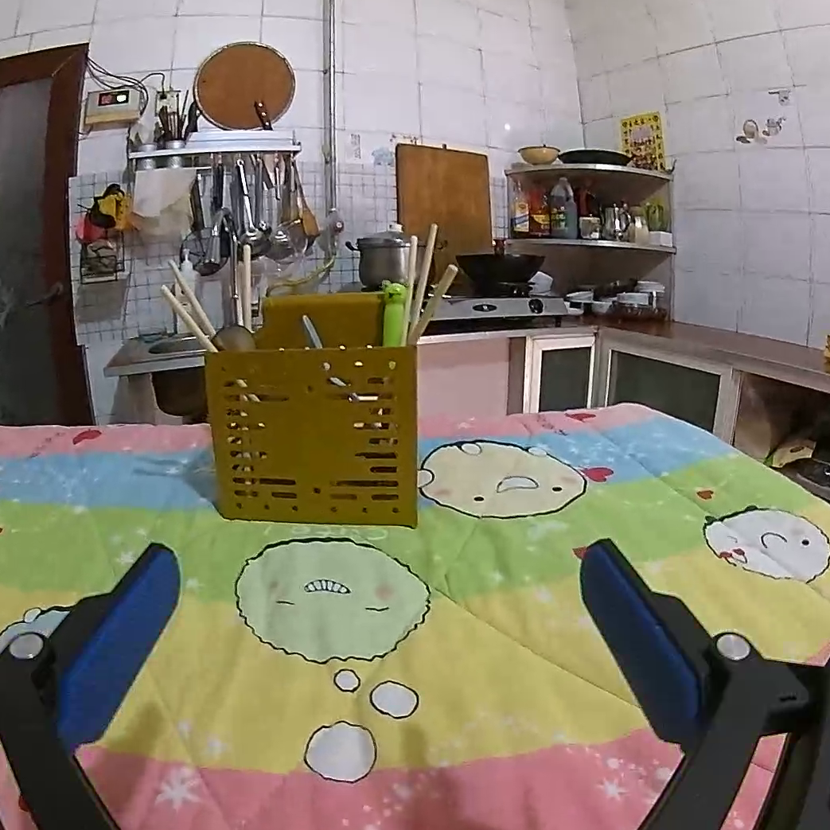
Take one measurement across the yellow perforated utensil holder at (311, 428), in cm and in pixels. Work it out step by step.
True size ≈ 14.8 cm
Edge pixels: (212, 438), (416, 436)
Apparent size = √((416 − 212)² + (438 − 436)²) = 204 px
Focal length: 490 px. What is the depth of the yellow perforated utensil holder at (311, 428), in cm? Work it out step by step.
Depth = focal length × true size / apparent size = 490 × 14.8 / 204 = 35.5 cm
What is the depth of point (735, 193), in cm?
140.4
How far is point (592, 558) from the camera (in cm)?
10.2
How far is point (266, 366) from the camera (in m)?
0.332
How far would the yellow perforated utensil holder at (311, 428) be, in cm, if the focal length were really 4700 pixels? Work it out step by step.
Depth = focal length × true size / apparent size = 4700 × 14.8 / 204 = 341.0 cm
